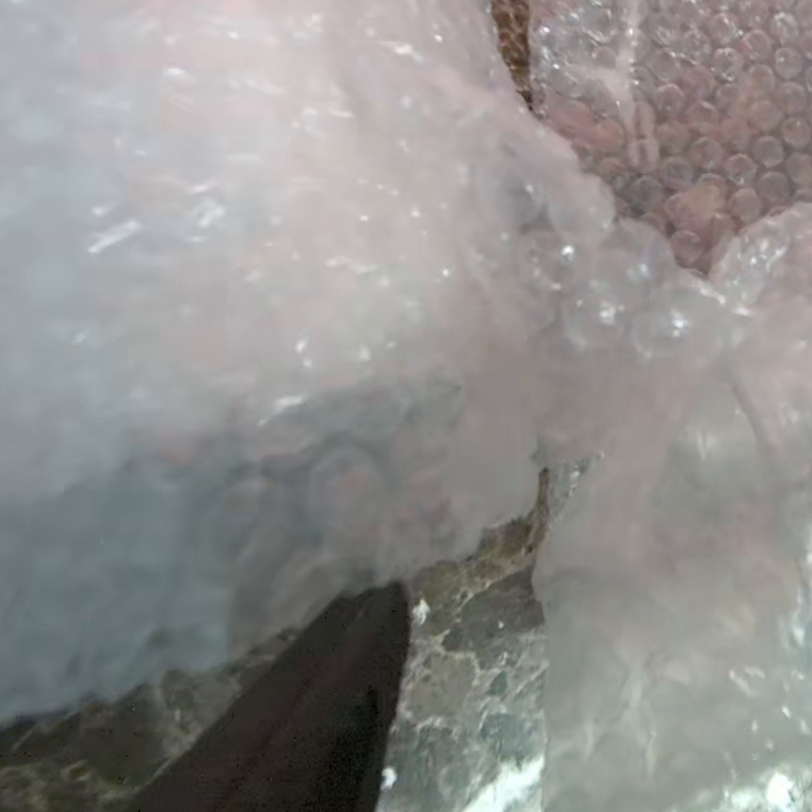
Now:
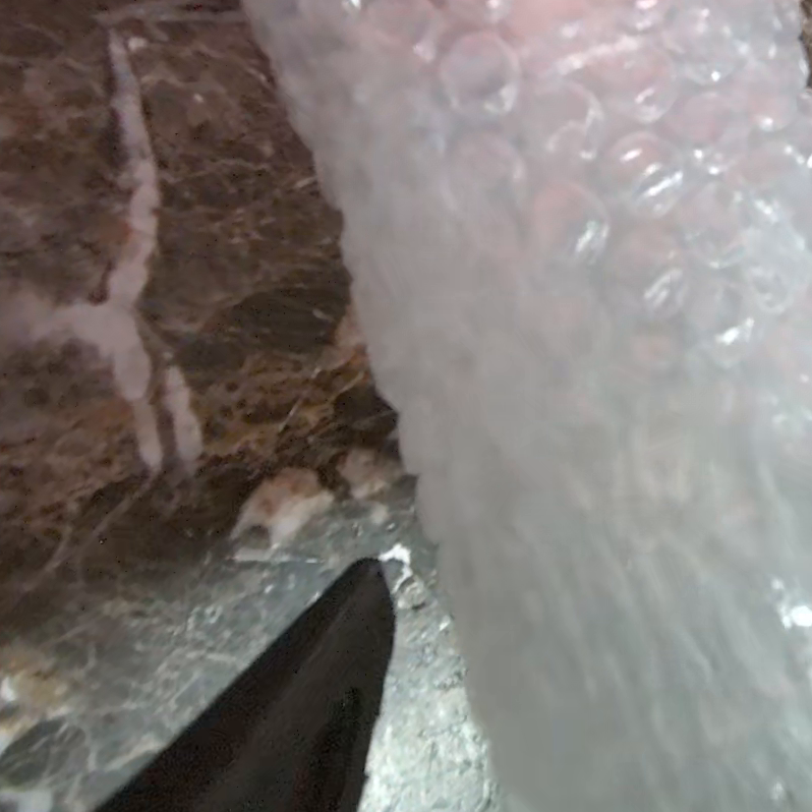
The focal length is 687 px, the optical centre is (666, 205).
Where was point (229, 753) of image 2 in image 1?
on the gripper
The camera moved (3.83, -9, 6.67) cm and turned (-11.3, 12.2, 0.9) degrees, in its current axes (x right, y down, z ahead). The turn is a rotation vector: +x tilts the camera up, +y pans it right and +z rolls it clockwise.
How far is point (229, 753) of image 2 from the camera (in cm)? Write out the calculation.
In image 1: it moves with the camera, so can't triangulate
Depth by eye ≈ 6.3 cm
